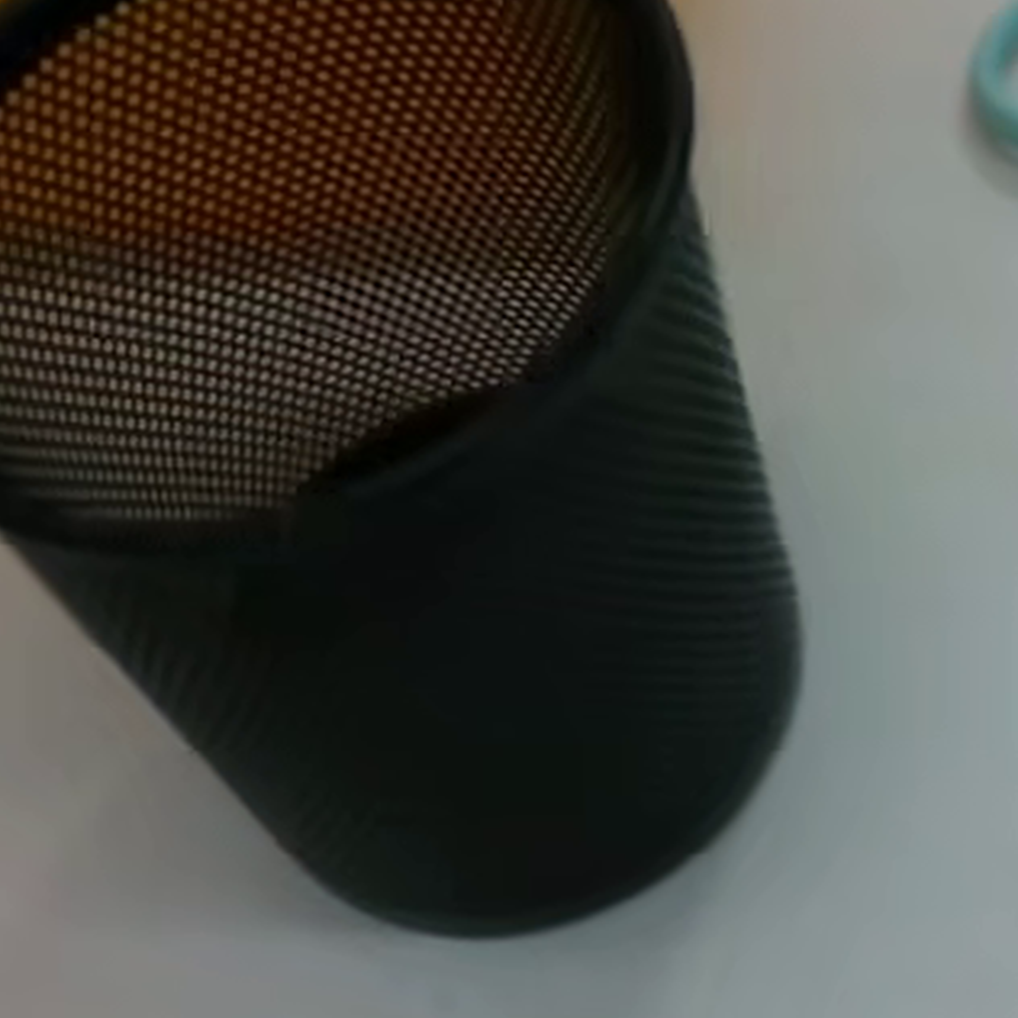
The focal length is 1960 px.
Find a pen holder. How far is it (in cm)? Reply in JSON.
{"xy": [285, 291], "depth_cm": 25.0}
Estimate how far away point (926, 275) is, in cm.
28.3
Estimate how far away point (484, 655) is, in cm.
18.9
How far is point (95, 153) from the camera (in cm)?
21.9
